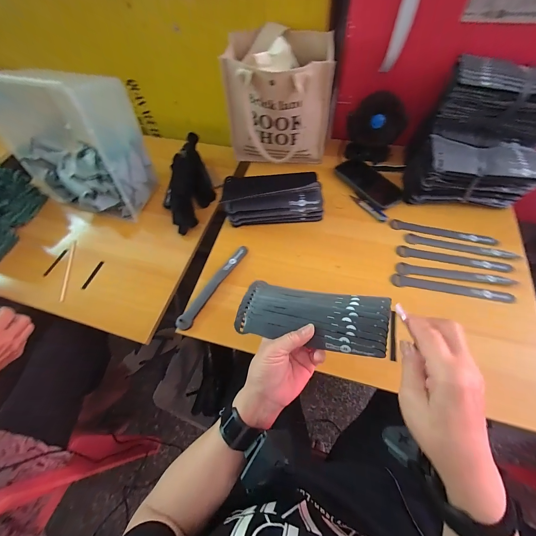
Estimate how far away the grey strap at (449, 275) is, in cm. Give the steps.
Endpoints: (395, 267), (515, 284)
True span ≈ 22.0 cm
Span in the image = √((515 - 395)² + (284 - 267)²) = 121 px
Focal length ≈ 250 px
Depth = focal length × true span / span in the image = 250 × 22.0 / 121 = 45.5 cm
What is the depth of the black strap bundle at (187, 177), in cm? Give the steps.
Endpoints: (192, 132), (182, 235)
True span ≈ 26.1 cm
Span in the image = √((192 - 182)² + (235 - 132)²) = 103 px
Depth = focal length × true span / span in the image = 250 × 26.1 / 103 = 63.3 cm
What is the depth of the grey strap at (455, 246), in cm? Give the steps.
Endpoints: (404, 237), (518, 258)
True span ≈ 22.5 cm
Span in the image = √((518 - 404)² + (258 - 237)²) = 116 px
Depth = focal length × true span / span in the image = 250 × 22.5 / 116 = 48.5 cm
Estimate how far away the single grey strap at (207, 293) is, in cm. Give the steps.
Endpoints: (246, 247), (178, 329)
True span ≈ 20.2 cm
Span in the image = √((246 - 178)² + (329 - 247)²) = 107 px
Depth = focal length × true span / span in the image = 250 × 20.2 / 107 = 47.2 cm
